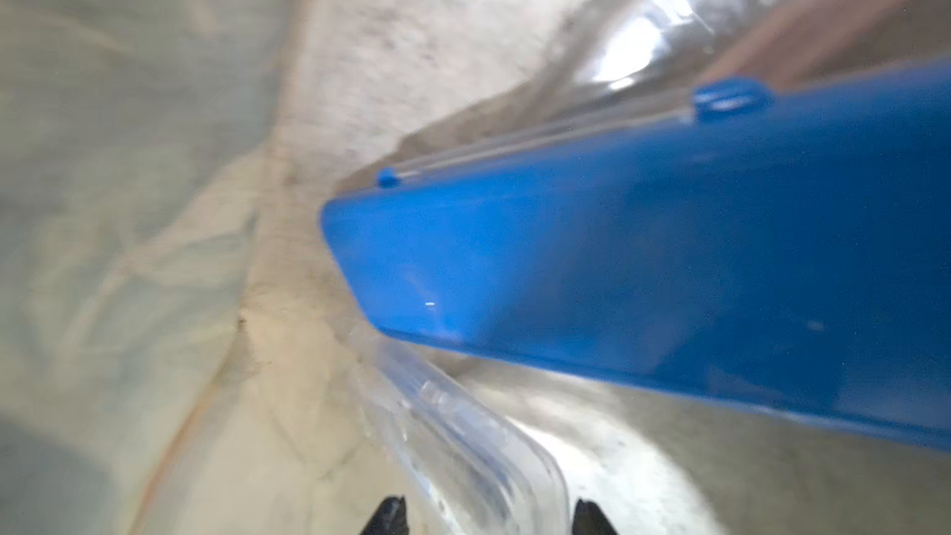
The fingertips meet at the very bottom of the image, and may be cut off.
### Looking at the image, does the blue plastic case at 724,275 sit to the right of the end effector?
yep

